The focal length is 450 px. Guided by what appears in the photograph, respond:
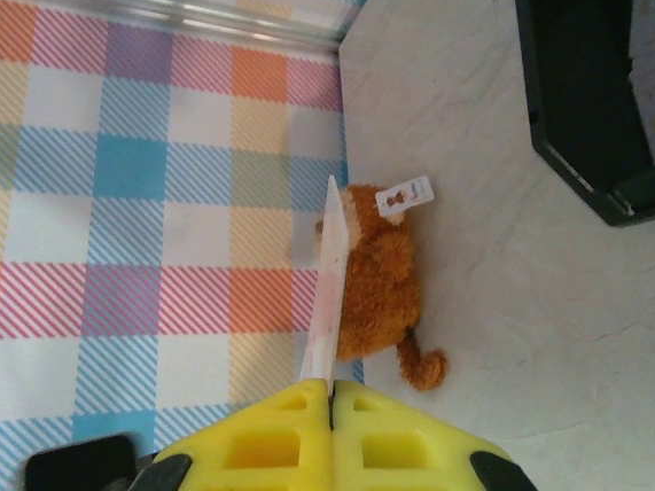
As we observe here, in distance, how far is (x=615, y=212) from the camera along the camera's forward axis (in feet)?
0.768

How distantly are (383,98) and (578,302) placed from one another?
35.7 cm

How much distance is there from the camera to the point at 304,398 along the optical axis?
3.21 inches

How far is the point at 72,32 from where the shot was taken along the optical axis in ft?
1.961

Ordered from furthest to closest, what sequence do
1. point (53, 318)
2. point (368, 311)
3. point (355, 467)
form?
1. point (53, 318)
2. point (368, 311)
3. point (355, 467)

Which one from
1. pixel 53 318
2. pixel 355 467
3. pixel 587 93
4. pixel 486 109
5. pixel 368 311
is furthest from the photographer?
pixel 53 318

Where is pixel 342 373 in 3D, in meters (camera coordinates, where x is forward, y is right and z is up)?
(0.625, 0.021, -0.176)

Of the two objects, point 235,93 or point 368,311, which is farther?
point 235,93

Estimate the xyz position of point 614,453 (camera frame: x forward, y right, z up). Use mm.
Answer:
(270, 170, -124)

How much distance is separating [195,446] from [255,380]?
54.6 centimetres

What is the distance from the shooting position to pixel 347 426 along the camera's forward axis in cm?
7.1

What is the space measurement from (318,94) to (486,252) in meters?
0.454

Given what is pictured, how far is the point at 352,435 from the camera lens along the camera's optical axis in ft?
0.225

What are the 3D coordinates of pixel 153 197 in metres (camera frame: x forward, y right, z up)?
(0.591, -0.230, 0.063)

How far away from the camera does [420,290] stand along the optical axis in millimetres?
458

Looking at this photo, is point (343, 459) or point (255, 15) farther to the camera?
point (255, 15)

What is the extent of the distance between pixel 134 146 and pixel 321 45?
34.3 centimetres

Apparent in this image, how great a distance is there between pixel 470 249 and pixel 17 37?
621 millimetres

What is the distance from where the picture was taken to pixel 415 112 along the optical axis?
0.488 metres

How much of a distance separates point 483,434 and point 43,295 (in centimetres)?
49.1

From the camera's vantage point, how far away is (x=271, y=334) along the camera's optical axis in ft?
1.995

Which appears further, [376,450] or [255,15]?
[255,15]

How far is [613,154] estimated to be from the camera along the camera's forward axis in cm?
24.1
